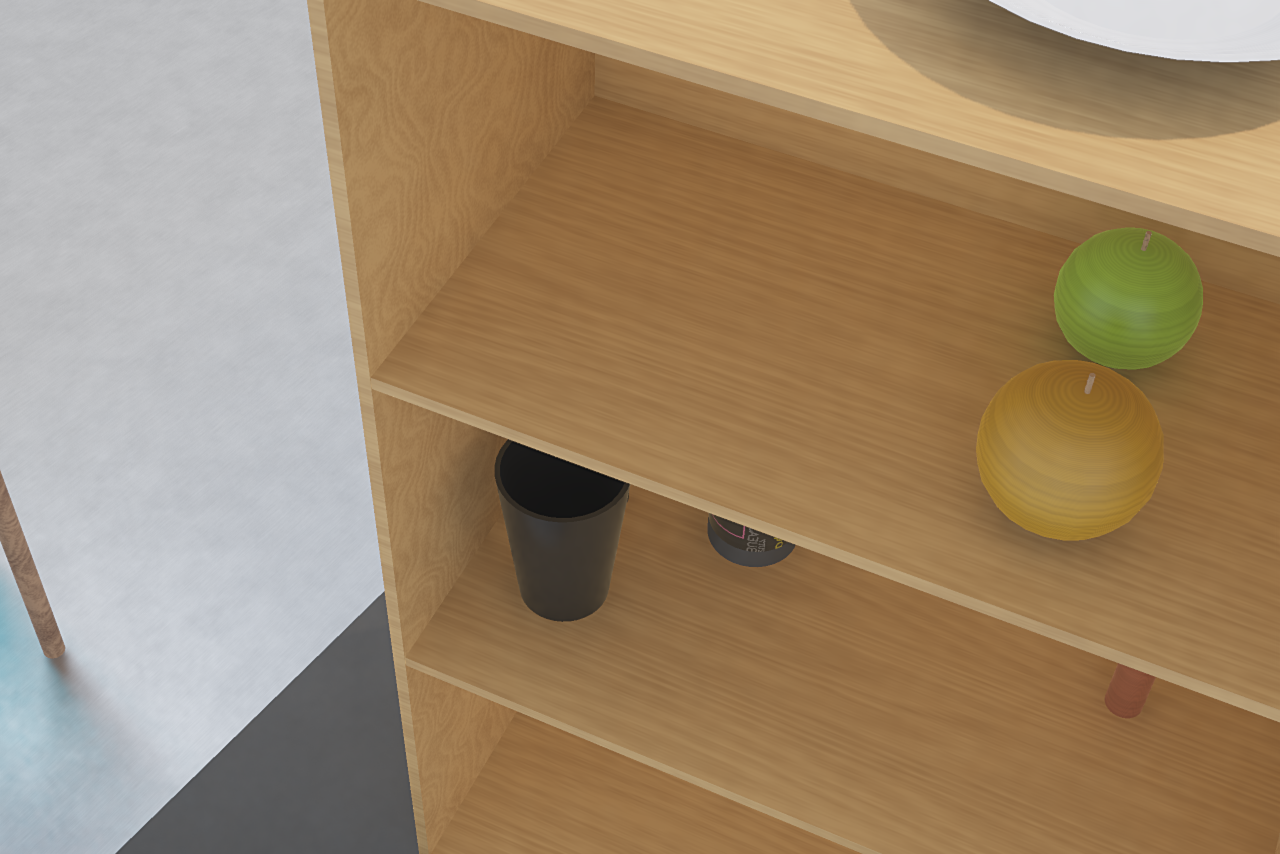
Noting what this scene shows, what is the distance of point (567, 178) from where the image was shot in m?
0.936

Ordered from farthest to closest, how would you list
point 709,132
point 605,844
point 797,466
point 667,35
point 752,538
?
1. point 605,844
2. point 752,538
3. point 709,132
4. point 797,466
5. point 667,35

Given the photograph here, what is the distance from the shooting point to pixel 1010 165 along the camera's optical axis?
1.946 feet

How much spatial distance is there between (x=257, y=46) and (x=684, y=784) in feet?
7.488

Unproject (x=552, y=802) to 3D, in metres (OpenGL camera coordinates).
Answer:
(-0.060, -0.259, -1.204)

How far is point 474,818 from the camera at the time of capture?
119.3 centimetres

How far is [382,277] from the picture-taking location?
31.82 inches

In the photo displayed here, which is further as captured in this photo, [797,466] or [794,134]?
[794,134]

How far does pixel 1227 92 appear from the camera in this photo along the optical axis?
619 mm

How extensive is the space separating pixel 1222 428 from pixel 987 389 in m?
0.111

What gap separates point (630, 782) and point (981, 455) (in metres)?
0.536

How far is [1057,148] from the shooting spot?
595 mm

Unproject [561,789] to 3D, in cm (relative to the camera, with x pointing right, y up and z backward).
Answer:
(-5.4, -25.1, -121.1)

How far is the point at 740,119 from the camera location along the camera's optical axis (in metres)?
0.953

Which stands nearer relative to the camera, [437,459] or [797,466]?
[797,466]

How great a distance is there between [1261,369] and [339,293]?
80.43 inches

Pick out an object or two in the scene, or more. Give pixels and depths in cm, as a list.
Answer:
- cup (559, 548): 95.9 cm

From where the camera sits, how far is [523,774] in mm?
1218
